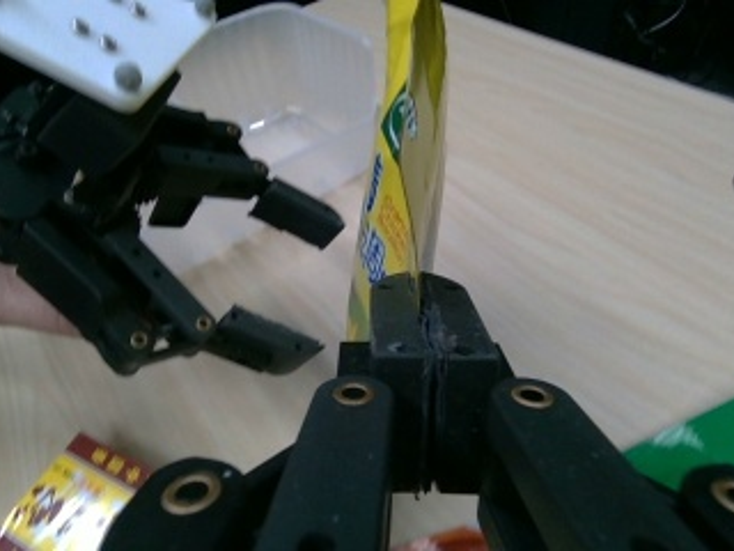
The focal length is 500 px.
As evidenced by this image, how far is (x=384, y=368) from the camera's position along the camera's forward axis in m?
0.07

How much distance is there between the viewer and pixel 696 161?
357mm

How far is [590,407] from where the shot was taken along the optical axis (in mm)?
246

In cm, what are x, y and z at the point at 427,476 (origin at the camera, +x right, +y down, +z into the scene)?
(1.0, 3.2, 7.9)

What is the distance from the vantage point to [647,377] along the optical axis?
0.25 meters

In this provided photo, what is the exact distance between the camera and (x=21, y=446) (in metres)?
0.27

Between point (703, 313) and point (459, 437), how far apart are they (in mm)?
261

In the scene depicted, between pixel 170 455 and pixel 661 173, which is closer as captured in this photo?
pixel 170 455

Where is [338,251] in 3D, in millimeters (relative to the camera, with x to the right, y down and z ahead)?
(-20, -16, 337)

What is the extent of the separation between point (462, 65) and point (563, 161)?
177mm

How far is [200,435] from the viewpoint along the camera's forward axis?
0.853 ft

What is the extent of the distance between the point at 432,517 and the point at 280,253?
194 millimetres

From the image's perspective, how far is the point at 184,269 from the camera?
12.80 inches

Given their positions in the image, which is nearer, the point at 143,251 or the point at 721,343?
the point at 143,251

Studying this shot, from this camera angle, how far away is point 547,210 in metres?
0.34

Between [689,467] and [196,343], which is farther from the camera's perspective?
[689,467]

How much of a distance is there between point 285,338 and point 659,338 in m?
0.20
